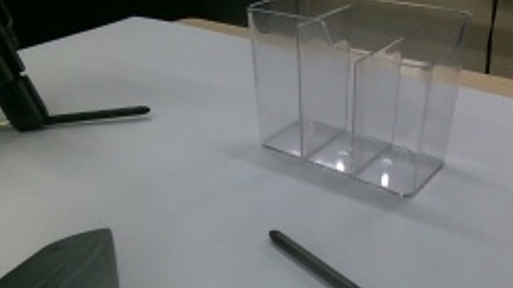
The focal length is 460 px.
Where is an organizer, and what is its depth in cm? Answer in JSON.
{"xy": [359, 58], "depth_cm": 25.8}
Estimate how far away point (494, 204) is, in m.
0.283
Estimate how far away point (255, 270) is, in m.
0.244
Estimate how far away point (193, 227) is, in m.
0.274
